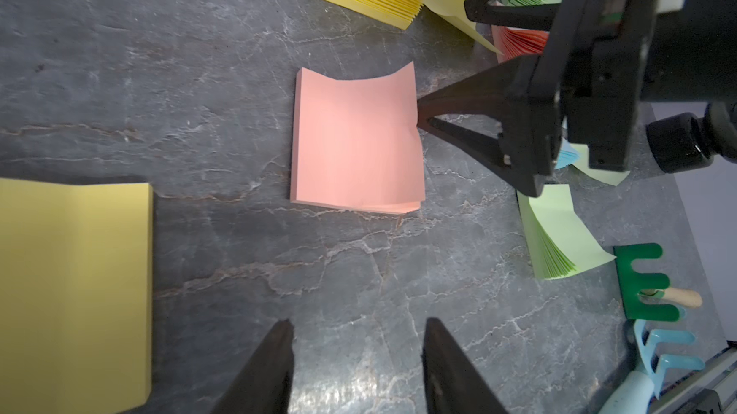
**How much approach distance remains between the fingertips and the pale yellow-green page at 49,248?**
0.016 m

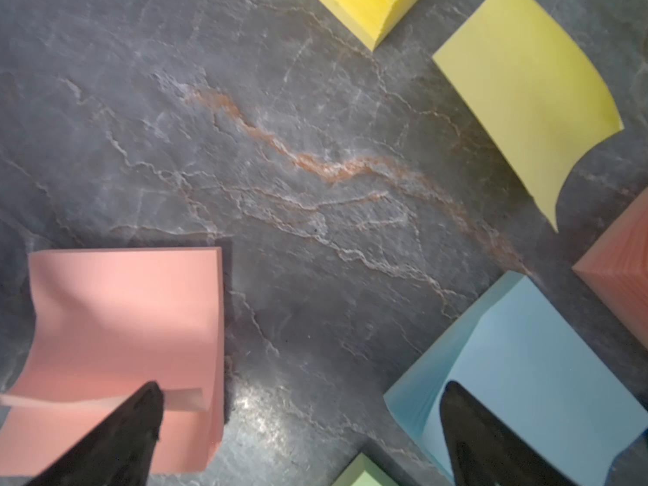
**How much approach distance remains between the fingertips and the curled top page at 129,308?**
0.034 m

